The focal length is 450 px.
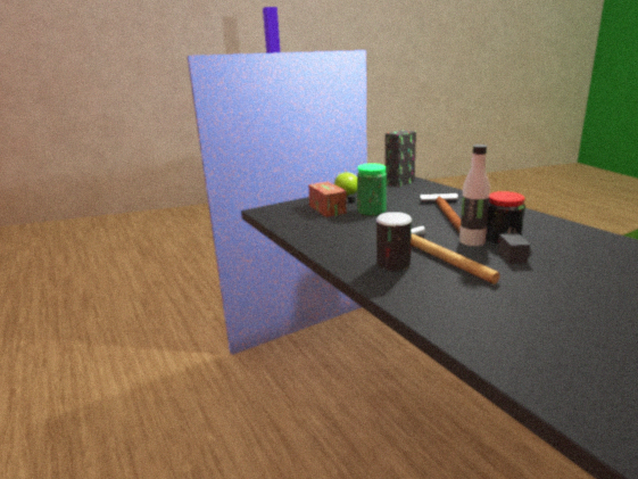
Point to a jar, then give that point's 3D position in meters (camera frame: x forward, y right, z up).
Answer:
(504, 215), at (1.013, 0.428, 0.056)

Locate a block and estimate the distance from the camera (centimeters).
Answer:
[514,248], 93.4 centimeters

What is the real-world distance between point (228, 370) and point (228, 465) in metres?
0.463

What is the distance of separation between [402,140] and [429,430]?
0.962 m

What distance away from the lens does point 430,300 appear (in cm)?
82.2

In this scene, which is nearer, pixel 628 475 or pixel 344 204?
pixel 628 475

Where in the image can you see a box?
(400, 157)

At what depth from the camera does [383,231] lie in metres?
0.911

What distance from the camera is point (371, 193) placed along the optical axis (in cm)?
124.2

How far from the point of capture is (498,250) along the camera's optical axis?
1001 mm

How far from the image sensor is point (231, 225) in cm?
171.4

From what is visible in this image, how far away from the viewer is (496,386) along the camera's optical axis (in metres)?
0.604

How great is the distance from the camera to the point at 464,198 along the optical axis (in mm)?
1024

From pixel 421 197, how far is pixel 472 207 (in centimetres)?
33.6

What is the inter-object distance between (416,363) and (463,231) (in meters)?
0.891

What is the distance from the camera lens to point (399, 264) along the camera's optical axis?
36.59 inches

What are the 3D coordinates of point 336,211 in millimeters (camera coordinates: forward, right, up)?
(1289, 50, 83)

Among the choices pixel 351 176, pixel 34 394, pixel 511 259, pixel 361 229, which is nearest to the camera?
pixel 511 259

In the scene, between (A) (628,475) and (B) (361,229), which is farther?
(B) (361,229)

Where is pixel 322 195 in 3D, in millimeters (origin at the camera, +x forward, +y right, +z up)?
(1276, 11, 128)
